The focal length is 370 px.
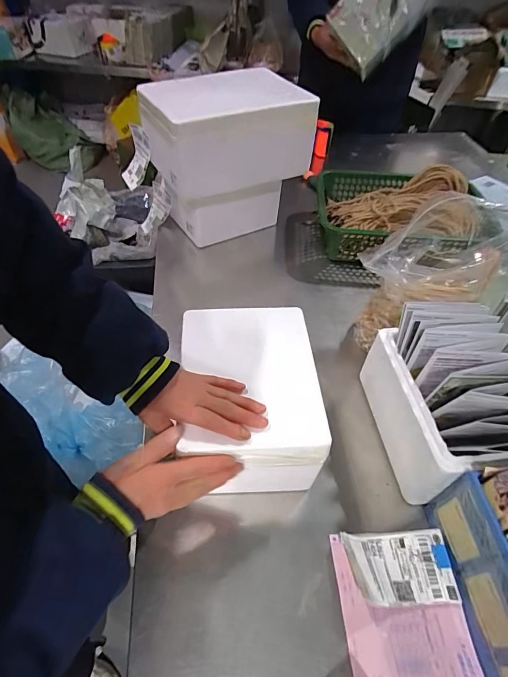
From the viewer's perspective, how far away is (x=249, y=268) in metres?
0.850

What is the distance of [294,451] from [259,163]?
0.586 m

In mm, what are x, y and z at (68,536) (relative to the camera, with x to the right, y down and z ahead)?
(-162, 172, 301)

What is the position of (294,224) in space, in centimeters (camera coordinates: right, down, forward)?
(10.2, -29.4, 99.2)

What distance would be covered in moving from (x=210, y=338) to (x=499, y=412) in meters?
0.359

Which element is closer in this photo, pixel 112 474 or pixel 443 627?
pixel 112 474

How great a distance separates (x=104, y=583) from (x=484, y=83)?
2.610 meters

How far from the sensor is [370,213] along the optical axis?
904mm

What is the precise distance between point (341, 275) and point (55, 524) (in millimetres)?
707

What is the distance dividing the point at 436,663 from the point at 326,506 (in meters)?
0.189

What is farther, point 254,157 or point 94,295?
point 254,157

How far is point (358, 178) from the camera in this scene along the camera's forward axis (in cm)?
98.2

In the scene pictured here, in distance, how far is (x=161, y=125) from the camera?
0.670 m

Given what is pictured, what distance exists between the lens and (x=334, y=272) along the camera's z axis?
832mm

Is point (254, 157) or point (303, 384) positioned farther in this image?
point (254, 157)

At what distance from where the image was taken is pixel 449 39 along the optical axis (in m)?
2.186

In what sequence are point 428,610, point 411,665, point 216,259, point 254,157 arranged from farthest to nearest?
point 216,259 → point 254,157 → point 428,610 → point 411,665

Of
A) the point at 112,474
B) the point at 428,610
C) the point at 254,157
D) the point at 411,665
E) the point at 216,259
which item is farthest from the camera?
the point at 216,259

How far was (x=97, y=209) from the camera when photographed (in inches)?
46.42

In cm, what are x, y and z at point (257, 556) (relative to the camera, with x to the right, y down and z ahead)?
(0.3, 27.6, 44.7)

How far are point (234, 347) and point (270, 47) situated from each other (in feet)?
8.472

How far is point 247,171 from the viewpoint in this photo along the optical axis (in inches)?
29.43

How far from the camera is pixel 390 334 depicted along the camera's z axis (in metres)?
0.553
